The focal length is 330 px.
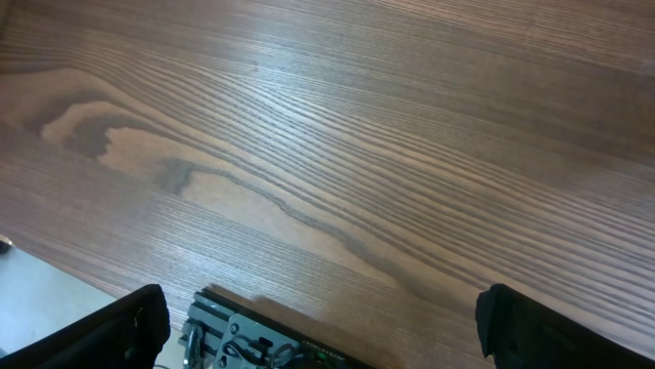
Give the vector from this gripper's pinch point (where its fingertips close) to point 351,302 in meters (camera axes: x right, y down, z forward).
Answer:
(0.025, 0.087, 0.245)

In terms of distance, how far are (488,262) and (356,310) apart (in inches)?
5.41

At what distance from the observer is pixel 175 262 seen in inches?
14.92

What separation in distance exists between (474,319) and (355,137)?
21.3 cm

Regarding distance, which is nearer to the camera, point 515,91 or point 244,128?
point 515,91

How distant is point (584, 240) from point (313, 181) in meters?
0.263

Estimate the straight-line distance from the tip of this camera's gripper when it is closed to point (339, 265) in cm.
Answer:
25.4

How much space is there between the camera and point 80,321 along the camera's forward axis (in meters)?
0.071

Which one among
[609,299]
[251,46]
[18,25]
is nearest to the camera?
[609,299]

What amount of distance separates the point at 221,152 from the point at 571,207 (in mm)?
359

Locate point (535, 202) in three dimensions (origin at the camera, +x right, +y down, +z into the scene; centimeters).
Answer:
(19.7, 1.6, 31.3)

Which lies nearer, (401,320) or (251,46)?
(401,320)

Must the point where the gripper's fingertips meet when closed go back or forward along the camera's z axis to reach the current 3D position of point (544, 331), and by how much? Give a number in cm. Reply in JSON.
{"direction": "back", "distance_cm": 2.4}

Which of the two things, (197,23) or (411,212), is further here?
(197,23)

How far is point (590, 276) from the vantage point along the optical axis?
0.301 metres

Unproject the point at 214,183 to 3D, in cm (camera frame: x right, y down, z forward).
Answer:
(-12.9, -0.1, 37.6)

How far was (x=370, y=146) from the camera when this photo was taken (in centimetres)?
34.6

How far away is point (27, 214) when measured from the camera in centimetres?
42.2

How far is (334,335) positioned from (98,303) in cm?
28.8

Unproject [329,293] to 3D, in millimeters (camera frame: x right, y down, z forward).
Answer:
(1, 112, 345)

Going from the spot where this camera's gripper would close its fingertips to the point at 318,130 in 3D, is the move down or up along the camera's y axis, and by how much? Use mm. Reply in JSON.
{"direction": "up", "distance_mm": 92}

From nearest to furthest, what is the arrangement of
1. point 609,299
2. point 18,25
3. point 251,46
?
point 609,299, point 251,46, point 18,25

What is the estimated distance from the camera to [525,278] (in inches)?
12.24

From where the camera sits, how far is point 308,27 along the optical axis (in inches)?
14.41

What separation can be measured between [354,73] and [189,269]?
0.930ft

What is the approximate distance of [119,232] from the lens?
1.296ft

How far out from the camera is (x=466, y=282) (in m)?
0.320
